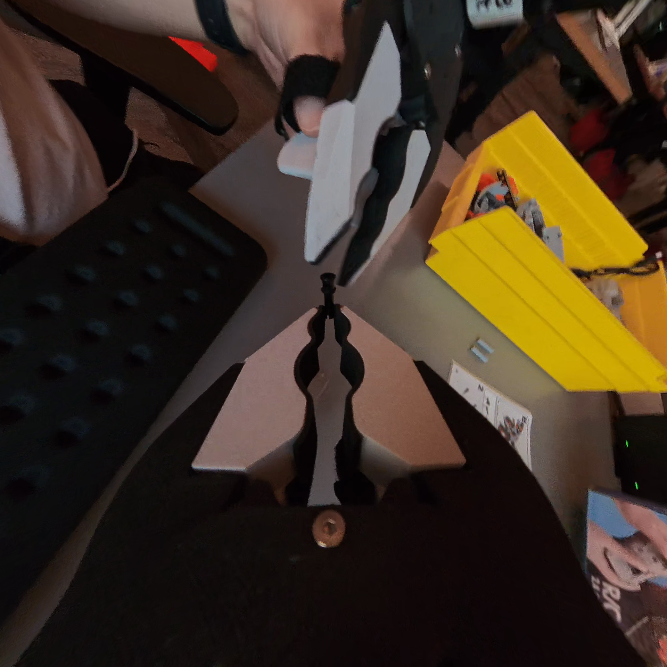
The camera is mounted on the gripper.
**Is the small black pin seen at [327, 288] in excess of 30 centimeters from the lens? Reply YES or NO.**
NO

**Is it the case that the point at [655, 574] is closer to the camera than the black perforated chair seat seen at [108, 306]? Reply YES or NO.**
NO

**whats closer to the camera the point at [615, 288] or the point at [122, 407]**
point at [122, 407]

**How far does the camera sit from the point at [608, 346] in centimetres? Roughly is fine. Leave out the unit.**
28

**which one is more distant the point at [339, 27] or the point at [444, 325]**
point at [444, 325]

